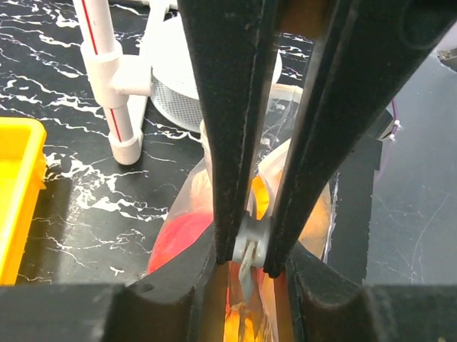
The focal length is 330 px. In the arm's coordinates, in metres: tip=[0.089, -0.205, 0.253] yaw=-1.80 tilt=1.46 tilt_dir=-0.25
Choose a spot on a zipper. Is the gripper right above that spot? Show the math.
Zipper: at (246, 234)
Going straight down, the gripper lands at: (207, 327)
Error right in the picture ≈ -0.010 m, after correcting for the viewing angle (in raw pixels, the point is right of the landing spot)
Error up in the picture ≈ -0.028 m, after correcting for the viewing angle (in raw pixels, the point is above the landing spot)
Picture right, in the arm's axes = (cos(yaw), sin(yaw)) = (cos(-1.80), sin(-1.80)) = (-0.227, -0.974)
Picture up, in the arm's axes = (-sin(yaw), cos(yaw)) = (0.974, -0.227)
Move = error right · picture right + error up · picture up = -0.010 · (-0.227, -0.974) + (-0.028) · (0.974, -0.227) = (-0.025, 0.016) m
Goal = tip + move = (0.089, -0.205) + (-0.025, 0.016) = (0.064, -0.189) m
Distance to move = √((-0.025)² + 0.016²) = 0.030 m
Lined up (within 0.02 m)? 0.030 ≥ 0.02, so no
